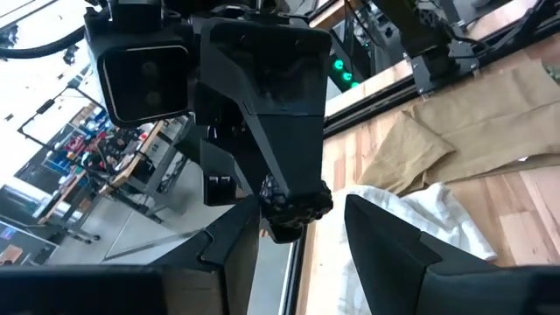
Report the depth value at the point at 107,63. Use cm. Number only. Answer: 12.9
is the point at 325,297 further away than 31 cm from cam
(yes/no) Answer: yes
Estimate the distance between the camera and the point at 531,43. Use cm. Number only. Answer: 56.0
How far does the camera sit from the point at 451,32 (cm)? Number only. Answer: 59.0
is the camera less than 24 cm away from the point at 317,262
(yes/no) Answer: no
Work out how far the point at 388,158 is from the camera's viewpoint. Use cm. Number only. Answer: 62.8
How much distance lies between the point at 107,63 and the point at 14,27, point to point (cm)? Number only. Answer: 535.6
